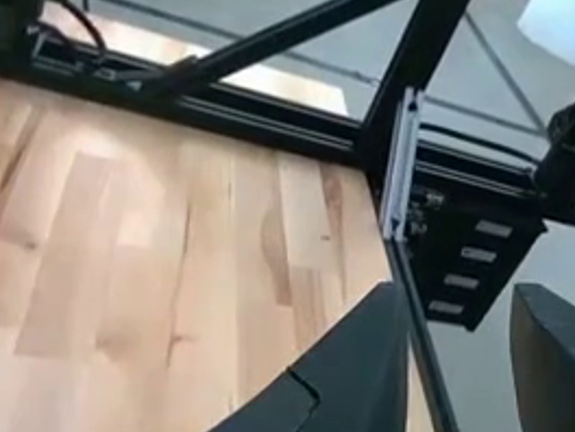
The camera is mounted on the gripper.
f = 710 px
Say how far the spot at (x=72, y=284) is from the spot at (x=556, y=158). I need it in m. Leave out the unit. -> 0.542
quick q: the spot at (x=556, y=158) under 0.34 m from the cam? -> no
Which of the spot at (x=72, y=284) or the spot at (x=299, y=140) is the shorter distance from the camera? -> spot at (x=72, y=284)
For my depth test, please say which of the spot at (x=31, y=230) and the spot at (x=547, y=328) is the farther object. -> spot at (x=31, y=230)
Checking: how far is the spot at (x=62, y=382) from my camera right now? I need it in m. Leave out the unit. -> 0.432
distance the spot at (x=547, y=328) and the spot at (x=299, y=140)
I need it in m. Leave out the unit. -> 0.630
is the spot at (x=131, y=225) closer than 1 m to the camera -> yes
